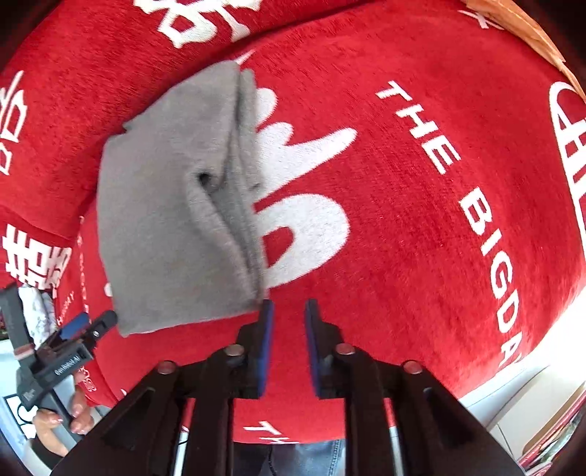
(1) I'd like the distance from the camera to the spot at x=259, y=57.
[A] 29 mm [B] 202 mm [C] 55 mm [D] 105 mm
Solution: B
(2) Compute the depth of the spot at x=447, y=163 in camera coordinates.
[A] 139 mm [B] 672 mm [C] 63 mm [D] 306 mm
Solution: A
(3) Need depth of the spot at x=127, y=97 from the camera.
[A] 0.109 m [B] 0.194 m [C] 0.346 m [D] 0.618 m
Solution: B
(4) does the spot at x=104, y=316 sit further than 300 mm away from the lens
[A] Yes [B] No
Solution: B
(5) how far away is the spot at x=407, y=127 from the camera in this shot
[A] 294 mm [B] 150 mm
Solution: B
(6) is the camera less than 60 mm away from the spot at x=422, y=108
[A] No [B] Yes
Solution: A
